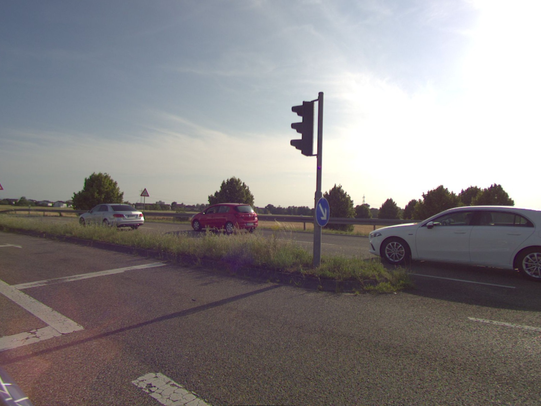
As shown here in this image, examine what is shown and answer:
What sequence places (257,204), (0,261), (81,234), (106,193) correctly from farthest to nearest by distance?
(106,193) > (257,204) > (81,234) > (0,261)

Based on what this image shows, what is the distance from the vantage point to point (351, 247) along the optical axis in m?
11.8

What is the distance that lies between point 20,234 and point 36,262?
9872 millimetres

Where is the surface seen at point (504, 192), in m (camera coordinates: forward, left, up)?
(52.70, -35.85, 1.60)

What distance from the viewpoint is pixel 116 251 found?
10470mm

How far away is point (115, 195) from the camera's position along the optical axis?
41.2 metres

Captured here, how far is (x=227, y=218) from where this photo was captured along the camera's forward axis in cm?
1638

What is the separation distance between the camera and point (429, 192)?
140 ft

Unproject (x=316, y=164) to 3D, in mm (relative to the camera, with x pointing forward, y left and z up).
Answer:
(7031, -964, 775)

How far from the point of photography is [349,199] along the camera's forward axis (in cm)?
3789

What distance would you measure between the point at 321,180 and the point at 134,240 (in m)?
7.04

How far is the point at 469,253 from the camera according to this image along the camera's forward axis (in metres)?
7.31

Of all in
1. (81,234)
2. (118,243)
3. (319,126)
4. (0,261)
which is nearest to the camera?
(319,126)

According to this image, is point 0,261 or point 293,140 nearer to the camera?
point 293,140

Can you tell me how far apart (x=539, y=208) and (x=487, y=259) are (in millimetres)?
1339

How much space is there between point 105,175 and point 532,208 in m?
43.5

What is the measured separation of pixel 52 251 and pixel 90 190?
32.3 metres

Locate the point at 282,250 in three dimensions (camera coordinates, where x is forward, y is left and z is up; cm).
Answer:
(751, -26, -102)

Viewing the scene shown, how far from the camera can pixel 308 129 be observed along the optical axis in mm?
7219

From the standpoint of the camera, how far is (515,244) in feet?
22.3

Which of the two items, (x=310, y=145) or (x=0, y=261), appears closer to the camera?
(x=310, y=145)

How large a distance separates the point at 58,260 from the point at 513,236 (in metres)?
10.6
